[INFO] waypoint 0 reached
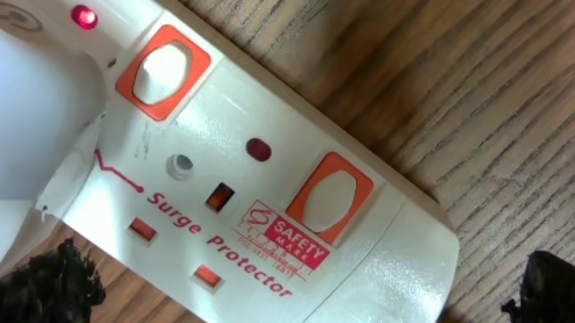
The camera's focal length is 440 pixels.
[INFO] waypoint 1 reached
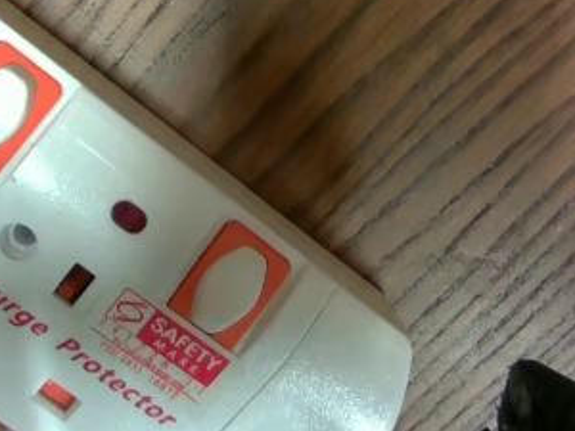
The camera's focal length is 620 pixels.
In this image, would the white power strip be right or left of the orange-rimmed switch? left
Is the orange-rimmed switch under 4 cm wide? yes
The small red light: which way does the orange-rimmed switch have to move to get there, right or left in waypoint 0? left
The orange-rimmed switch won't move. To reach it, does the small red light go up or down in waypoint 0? down
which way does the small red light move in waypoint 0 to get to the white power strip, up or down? down
